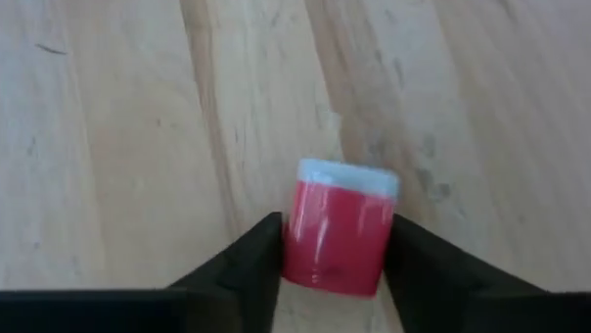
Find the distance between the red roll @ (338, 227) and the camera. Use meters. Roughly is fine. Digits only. 0.08
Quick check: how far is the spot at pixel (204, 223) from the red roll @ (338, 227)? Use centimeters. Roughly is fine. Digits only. 5
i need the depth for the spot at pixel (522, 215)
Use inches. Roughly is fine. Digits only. 4
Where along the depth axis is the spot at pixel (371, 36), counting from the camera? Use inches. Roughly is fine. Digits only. 4
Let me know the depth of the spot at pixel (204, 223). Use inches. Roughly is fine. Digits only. 4
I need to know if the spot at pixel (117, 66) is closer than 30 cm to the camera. yes
